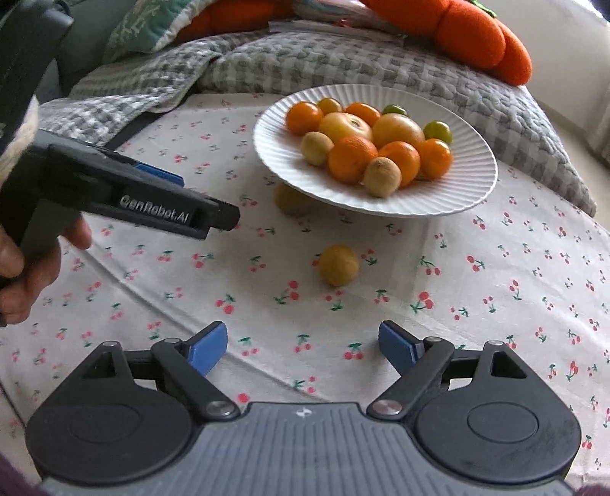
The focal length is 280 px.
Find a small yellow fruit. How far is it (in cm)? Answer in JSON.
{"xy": [339, 264], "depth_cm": 16.8}
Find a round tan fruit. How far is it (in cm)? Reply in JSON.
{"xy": [337, 124], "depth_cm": 21.4}
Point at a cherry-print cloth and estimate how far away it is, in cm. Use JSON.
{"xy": [517, 269], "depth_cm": 18.7}
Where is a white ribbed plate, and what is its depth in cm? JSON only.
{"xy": [471, 178], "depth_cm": 19.1}
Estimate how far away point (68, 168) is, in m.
0.073
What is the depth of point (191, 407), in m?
0.058
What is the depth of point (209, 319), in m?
0.169
